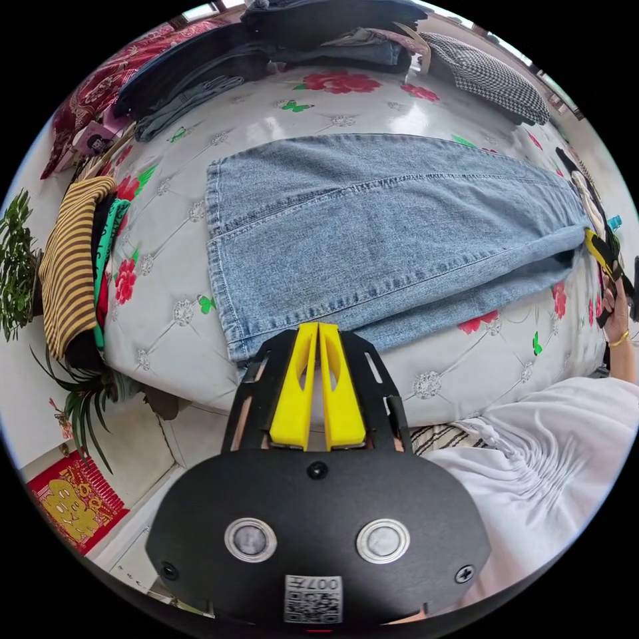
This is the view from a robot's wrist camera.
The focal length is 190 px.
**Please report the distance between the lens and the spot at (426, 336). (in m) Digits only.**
0.169

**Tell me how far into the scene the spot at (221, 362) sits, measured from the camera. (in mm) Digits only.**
179

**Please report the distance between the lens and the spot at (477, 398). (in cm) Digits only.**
16.6

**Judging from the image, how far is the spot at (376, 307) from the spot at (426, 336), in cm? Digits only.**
6.0

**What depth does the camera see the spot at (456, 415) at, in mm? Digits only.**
169

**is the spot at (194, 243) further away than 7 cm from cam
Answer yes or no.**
Yes

